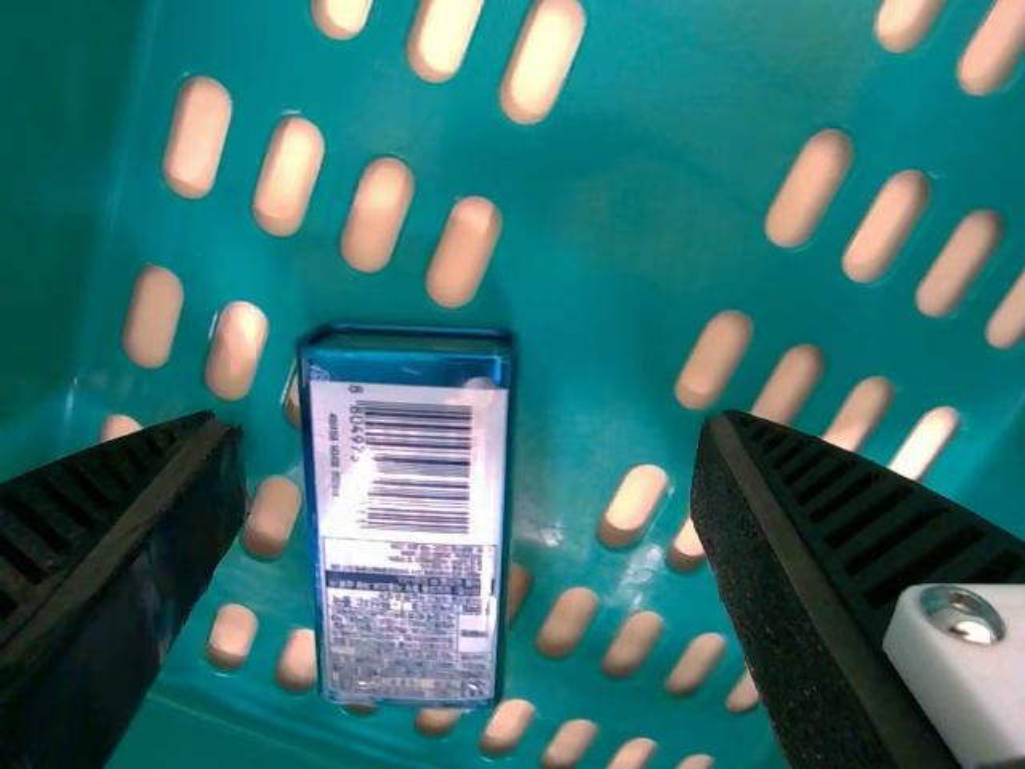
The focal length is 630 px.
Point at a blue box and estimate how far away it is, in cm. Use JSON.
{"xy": [412, 521], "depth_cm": 11.9}
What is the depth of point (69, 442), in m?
0.136
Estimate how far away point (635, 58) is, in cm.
11.2
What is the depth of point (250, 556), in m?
0.146
